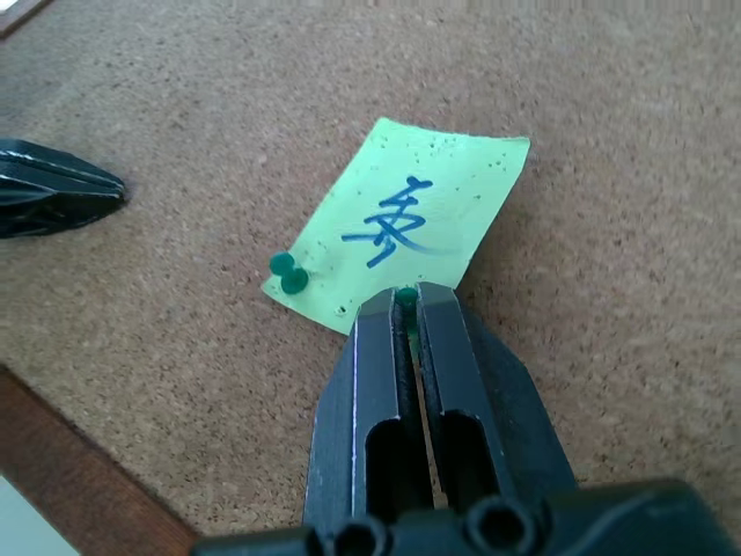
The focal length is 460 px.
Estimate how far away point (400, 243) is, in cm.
12.5
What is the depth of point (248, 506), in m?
0.107
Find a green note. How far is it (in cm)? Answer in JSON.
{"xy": [405, 219], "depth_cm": 12.9}
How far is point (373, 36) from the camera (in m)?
0.183
